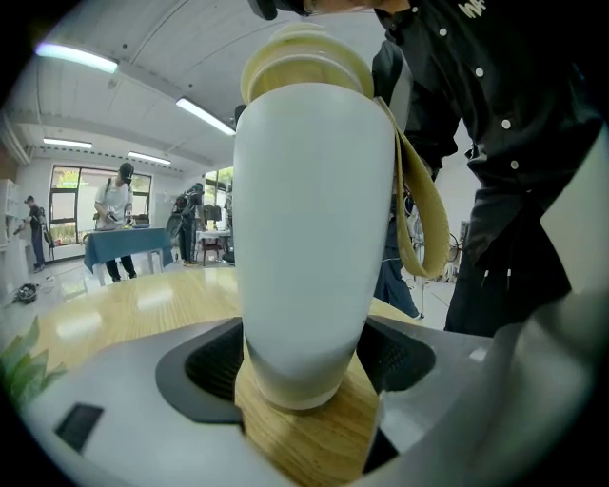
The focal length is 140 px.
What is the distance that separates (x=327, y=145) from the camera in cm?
7.2

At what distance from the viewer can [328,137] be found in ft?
0.235

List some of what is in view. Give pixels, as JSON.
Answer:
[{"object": "cream strap", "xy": [420, 208]}, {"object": "white bottle", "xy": [304, 237]}]
